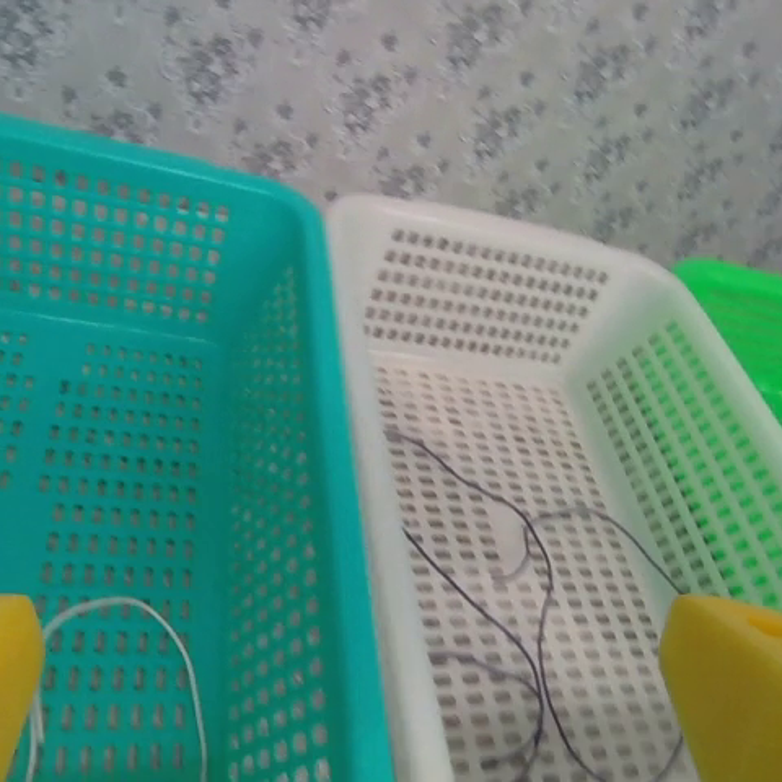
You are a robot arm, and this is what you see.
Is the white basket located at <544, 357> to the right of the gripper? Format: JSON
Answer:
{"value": true}
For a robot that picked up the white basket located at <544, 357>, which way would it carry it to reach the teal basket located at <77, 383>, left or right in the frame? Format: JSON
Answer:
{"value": "left"}
